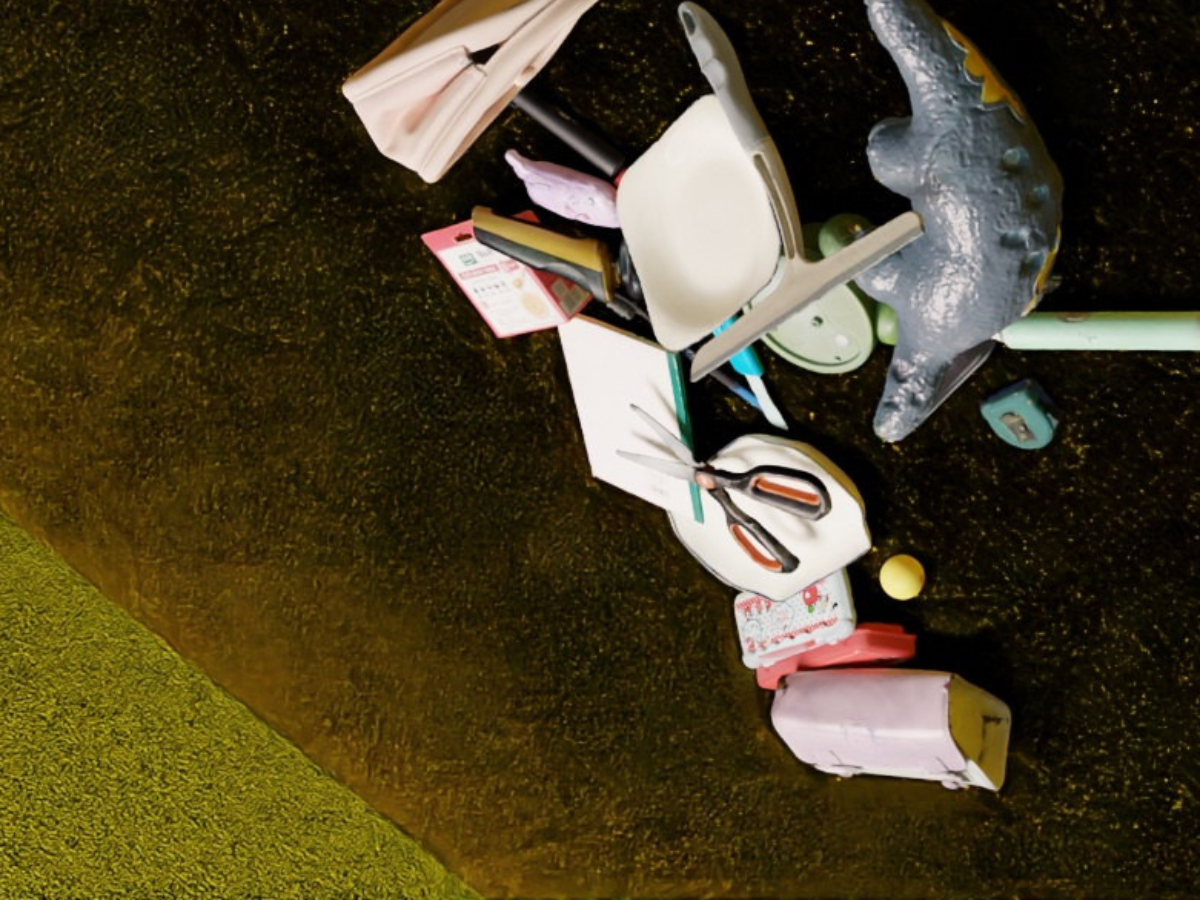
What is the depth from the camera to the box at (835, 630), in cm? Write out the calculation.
Opposite edges: (743, 663), (902, 628)
Physical size parallel to the image plane ≈ 16.7 cm
Apparent size = sqrt((902 - 743)^2 + (663 - 628)^2) = 163 px
Focal length ≈ 1410 px
Depth = focal length * physical size / apparent size = 1410 * 16.7 / 163 = 144.5 cm
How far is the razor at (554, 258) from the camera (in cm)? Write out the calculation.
Opposite edges: (472, 211), (619, 283)
Physical size parallel to the image plane ≈ 14.1 cm
Apparent size = sqrt((619 - 472)^2 + (283 - 211)^2) = 164 px
Depth = focal length * physical size / apparent size = 1410 * 14.1 / 164 = 121.2 cm
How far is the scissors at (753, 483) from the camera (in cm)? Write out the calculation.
Opposite edges: (631, 409), (821, 484)
Physical size parallel to the image plane ≈ 18.9 cm
Apparent size = sqrt((821 - 631)^2 + (484 - 409)^2) = 204 px
Depth = focal length * physical size / apparent size = 1410 * 18.9 / 204 = 130.6 cm
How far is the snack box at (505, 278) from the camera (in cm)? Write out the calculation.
Opposite edges: (421, 236), (564, 322)
Physical size parallel to the image plane ≈ 15.5 cm
Apparent size = sqrt((564 - 421)^2 + (322 - 236)^2) = 167 px
Depth = focal length * physical size / apparent size = 1410 * 15.5 / 167 = 130.9 cm
